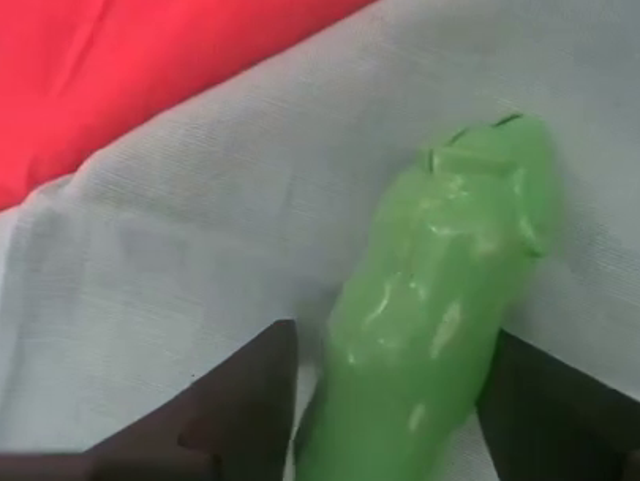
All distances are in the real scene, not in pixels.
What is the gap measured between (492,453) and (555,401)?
1.08 inches

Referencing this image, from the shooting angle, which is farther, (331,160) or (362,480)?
(331,160)

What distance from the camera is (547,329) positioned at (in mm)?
105

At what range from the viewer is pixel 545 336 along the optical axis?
0.344 feet

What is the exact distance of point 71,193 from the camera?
116 mm

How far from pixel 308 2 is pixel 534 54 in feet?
0.160

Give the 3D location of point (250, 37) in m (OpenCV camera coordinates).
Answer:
(-0.015, -0.044, 0.112)

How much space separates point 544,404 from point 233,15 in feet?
0.322

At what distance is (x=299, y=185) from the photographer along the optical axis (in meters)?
0.111

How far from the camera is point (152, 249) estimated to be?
0.378ft

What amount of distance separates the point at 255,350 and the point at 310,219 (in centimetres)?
3.7

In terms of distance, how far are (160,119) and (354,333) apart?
64 millimetres

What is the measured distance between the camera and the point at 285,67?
11.0 cm

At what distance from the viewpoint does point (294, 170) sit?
0.111 metres

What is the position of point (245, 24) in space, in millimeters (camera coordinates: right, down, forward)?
(-16, -47, 113)

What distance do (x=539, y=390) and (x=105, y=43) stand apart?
0.113m

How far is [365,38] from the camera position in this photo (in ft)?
0.356

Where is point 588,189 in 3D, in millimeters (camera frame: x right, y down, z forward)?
(56, -11, 104)

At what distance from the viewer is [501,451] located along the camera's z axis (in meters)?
0.094

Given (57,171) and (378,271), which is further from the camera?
(57,171)
